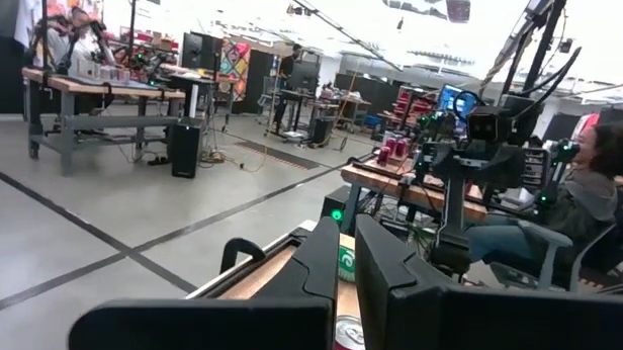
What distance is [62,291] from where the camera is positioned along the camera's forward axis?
169.5 cm

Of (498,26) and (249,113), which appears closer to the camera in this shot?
(498,26)

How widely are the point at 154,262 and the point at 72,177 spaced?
1654 millimetres

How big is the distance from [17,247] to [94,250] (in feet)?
1.343

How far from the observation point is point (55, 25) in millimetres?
3214

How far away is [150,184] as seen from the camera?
329.8 centimetres

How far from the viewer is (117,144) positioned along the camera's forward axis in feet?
12.059

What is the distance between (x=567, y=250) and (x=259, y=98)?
5535mm

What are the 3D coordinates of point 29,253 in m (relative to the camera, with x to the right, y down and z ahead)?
(-1.687, 0.470, 1.926)

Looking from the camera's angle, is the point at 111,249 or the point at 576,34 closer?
the point at 111,249

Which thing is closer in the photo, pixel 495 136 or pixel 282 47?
pixel 495 136

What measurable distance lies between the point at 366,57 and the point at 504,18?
2.006m

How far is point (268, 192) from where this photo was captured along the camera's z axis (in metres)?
3.763

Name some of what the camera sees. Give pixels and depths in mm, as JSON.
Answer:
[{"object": "person", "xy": [591, 194], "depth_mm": 1597}]

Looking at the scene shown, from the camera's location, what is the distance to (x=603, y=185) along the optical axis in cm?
159.5

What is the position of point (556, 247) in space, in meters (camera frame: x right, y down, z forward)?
(1.264, 0.373, 1.676)

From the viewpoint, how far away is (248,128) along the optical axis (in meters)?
6.447

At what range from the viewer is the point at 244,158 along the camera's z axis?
4.851 m
